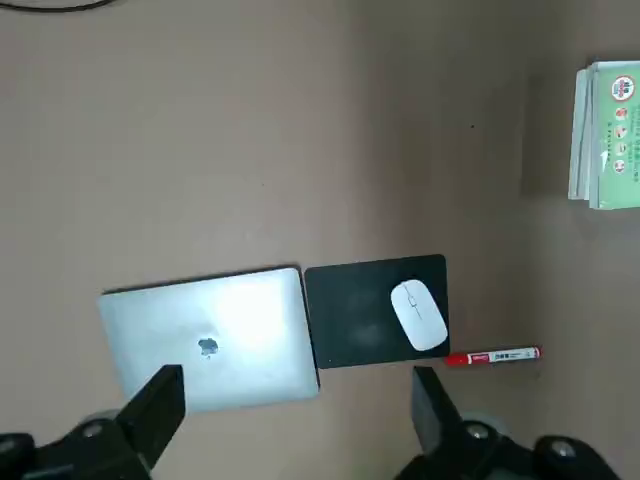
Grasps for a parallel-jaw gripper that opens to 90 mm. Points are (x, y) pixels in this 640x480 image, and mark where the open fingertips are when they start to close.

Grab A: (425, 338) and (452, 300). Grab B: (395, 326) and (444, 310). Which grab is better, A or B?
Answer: B

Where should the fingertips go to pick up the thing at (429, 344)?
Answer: [[393, 323], [440, 301]]

